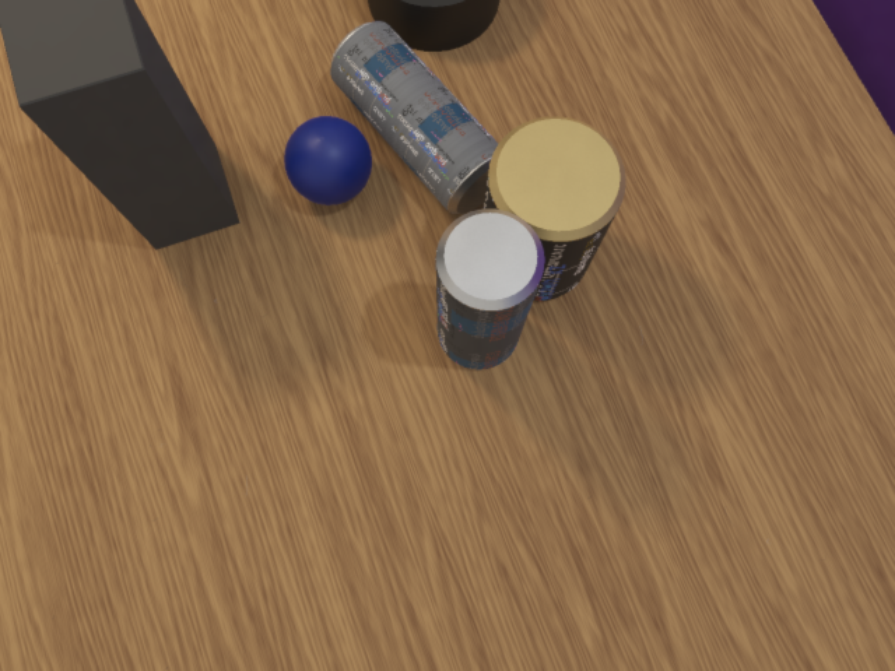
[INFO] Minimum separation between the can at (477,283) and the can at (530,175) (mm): 4
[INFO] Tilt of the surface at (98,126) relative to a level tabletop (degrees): 90
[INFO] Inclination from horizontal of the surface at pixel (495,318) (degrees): 90
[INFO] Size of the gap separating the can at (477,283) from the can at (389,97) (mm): 49
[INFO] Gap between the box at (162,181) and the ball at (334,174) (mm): 41
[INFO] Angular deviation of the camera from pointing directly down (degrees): 16
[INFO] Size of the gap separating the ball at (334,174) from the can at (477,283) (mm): 90
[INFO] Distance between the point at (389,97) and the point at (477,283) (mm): 184
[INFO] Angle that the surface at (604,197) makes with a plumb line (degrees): 90
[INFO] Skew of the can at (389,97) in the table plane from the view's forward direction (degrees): 41
